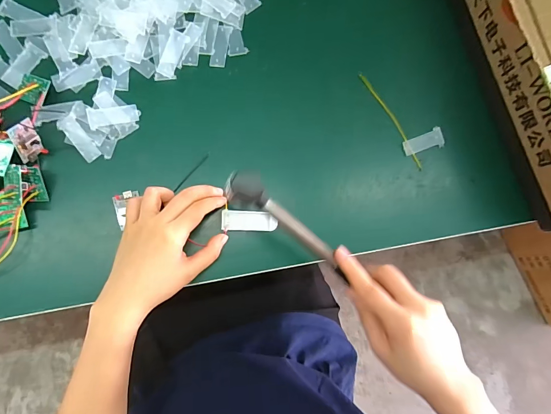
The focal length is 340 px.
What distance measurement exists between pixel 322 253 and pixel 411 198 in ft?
0.49

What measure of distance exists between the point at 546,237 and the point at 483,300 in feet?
0.92

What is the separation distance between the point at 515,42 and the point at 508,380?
3.973ft

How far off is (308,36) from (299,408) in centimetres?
38.9

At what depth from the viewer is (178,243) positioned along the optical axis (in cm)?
29.3

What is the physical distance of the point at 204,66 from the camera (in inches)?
14.44

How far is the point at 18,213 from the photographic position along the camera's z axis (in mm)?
294

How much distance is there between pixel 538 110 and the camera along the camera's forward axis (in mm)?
366

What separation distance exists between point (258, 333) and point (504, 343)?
3.741 feet

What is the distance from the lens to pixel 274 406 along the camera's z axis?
12.41 inches

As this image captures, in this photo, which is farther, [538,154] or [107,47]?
[538,154]

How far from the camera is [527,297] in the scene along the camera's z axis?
4.081 feet

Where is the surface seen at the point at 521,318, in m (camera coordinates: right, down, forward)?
(0.858, 0.395, 1.235)

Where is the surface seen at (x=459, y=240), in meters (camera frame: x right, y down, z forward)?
(0.644, 0.121, 1.236)

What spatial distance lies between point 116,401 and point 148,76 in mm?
320

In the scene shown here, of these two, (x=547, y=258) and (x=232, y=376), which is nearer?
(x=232, y=376)

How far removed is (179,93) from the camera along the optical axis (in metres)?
0.36

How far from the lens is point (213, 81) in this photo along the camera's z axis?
14.45 inches

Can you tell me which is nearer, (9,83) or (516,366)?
(9,83)

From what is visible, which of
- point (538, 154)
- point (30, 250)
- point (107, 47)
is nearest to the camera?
point (30, 250)

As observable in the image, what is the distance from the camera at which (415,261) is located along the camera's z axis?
1.18 meters

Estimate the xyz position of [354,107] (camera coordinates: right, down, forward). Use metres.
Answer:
(0.086, -0.110, 0.385)

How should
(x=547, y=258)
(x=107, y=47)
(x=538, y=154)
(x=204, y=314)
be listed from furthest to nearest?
(x=547, y=258) → (x=204, y=314) → (x=538, y=154) → (x=107, y=47)
